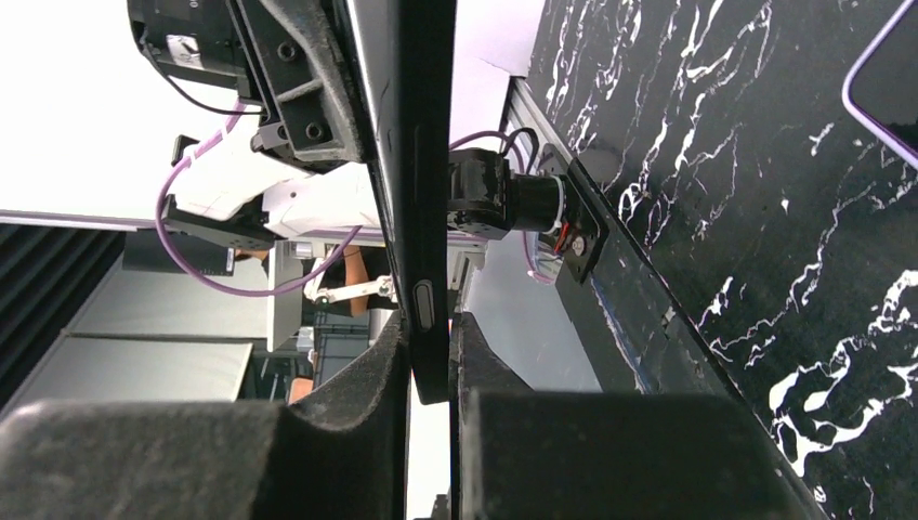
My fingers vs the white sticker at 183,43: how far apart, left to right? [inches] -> left by 5.3 in
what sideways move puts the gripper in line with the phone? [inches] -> right by 7.4 in
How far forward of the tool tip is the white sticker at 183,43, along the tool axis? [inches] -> 6.4 in
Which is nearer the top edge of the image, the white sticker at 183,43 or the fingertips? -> the white sticker at 183,43
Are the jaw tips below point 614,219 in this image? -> yes
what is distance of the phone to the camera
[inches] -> 7.8 in
